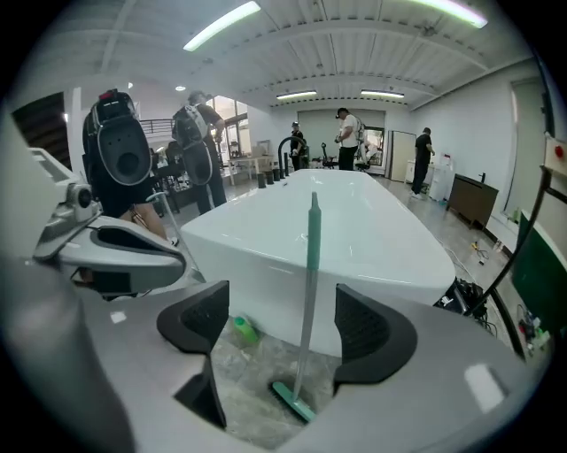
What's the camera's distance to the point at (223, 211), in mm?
430 millimetres, roughly.
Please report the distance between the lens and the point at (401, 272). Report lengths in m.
Around 0.163 metres.
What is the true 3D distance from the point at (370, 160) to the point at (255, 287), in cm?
Best guess: 563.0 centimetres.
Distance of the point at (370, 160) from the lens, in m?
Roughly 4.115 metres from the viewpoint.
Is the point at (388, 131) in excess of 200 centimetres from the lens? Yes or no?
yes
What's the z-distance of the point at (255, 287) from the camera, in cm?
Somewhere near 30.0 centimetres.
